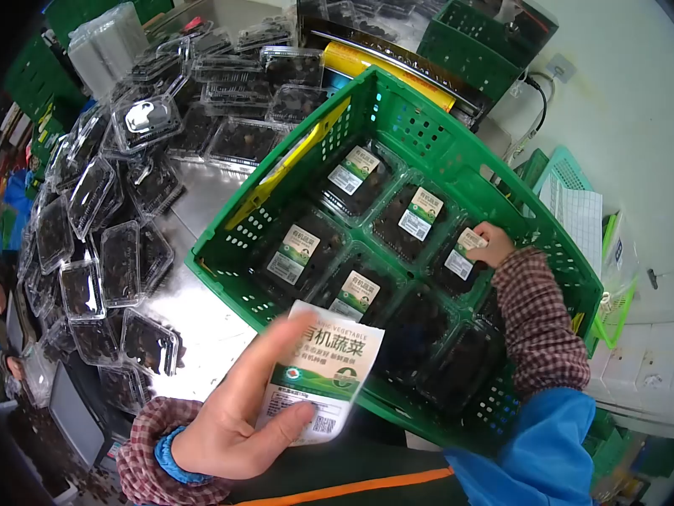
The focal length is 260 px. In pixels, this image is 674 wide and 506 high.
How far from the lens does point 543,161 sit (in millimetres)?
582

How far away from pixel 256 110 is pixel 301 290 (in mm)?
423

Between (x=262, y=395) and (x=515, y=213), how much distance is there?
1.529 ft

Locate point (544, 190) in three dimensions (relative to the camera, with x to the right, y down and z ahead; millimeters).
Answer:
(546, -167, 508)

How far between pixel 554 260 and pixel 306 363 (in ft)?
1.73

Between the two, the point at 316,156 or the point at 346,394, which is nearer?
the point at 346,394

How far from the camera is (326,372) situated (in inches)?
5.82

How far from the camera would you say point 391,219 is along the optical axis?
475 millimetres

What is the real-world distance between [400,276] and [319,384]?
1.119 feet

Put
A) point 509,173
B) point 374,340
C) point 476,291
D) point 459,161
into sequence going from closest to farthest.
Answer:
1. point 374,340
2. point 509,173
3. point 459,161
4. point 476,291

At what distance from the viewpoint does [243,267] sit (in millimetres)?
434

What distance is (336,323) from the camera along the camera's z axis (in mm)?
153

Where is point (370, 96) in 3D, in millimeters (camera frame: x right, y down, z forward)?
(53, -274, 389)

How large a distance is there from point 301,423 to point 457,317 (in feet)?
1.34

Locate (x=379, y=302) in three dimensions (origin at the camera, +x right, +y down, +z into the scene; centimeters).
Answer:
(7.5, 8.8, 45.3)

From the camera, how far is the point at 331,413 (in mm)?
153

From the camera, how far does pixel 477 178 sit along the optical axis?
1.287ft

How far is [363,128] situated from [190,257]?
0.41 metres

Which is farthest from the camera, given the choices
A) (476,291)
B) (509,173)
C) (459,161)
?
(476,291)

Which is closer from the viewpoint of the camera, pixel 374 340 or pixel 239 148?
pixel 374 340

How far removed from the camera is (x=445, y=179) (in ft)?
1.53

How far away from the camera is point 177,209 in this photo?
532 mm
